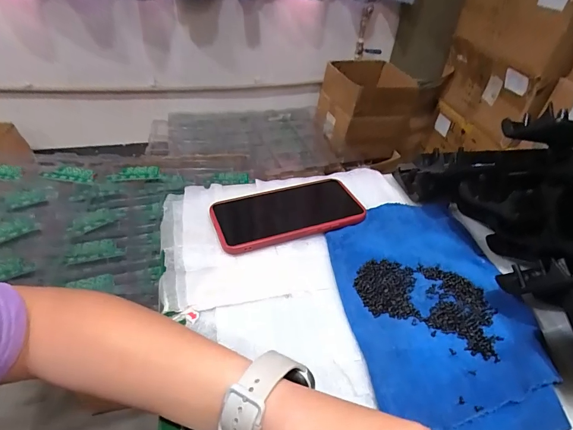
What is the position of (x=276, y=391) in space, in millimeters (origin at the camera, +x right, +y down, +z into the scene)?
(-6, 97, 198)

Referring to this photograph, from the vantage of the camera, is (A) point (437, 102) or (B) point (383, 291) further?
(A) point (437, 102)

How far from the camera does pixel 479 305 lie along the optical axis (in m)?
0.333

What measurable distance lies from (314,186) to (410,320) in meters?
0.193

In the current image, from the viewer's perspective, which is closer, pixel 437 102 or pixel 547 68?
pixel 547 68

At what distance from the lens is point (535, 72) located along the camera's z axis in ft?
3.845

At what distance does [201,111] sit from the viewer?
1608 mm

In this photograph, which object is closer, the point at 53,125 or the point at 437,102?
the point at 53,125

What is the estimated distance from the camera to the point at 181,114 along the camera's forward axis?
155.7cm

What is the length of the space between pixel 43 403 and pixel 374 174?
1.089m

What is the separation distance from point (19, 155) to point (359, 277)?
152.1cm

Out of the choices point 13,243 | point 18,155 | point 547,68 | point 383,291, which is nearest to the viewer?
point 383,291

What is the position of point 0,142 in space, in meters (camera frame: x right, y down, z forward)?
(-1.069, -0.270, 1.357)

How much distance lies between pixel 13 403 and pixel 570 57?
1.893 meters

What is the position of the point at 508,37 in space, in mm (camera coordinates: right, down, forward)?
(768, -615, 1254)

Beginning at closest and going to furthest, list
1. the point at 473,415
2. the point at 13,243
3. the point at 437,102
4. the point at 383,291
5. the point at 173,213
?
the point at 473,415 < the point at 383,291 < the point at 173,213 < the point at 13,243 < the point at 437,102

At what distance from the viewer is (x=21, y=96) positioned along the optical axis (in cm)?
135.4

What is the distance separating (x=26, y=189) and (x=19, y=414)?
617 millimetres

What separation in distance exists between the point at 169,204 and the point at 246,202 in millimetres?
90

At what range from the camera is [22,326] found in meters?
0.266

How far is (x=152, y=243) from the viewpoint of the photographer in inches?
30.13

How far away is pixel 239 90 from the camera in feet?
5.189

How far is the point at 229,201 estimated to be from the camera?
0.415m
